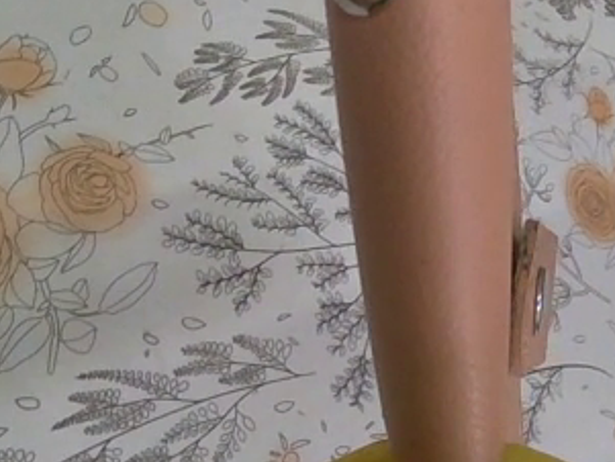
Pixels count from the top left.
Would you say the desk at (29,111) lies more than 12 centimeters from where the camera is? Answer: Yes.
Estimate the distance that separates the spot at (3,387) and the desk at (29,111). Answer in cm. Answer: ~7.6 centimeters.
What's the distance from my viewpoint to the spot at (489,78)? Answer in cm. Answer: ~6.7 centimeters.
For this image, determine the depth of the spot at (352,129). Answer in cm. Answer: ~6.8 centimeters.
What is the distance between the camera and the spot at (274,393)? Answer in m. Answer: ~0.246 meters.
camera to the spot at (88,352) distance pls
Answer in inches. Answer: ~8.9 inches.
